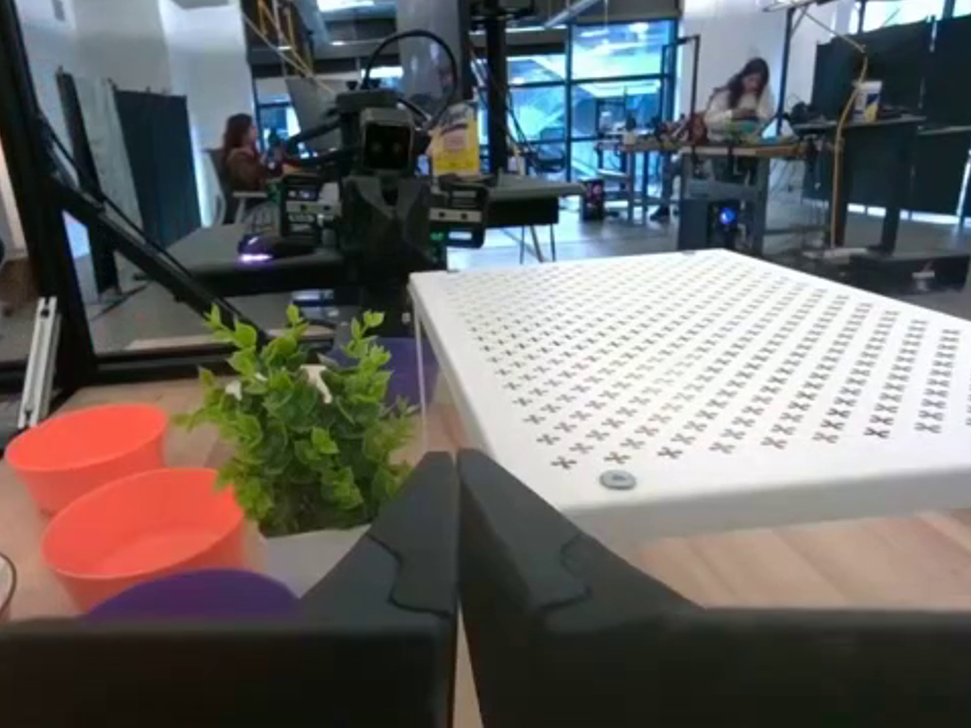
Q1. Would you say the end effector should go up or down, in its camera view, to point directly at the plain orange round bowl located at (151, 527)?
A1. Down.

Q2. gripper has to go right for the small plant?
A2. No.

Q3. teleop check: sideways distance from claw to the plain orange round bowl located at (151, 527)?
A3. Left: 0.171 metres.

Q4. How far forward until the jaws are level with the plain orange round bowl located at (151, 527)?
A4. ~0.280 metres.

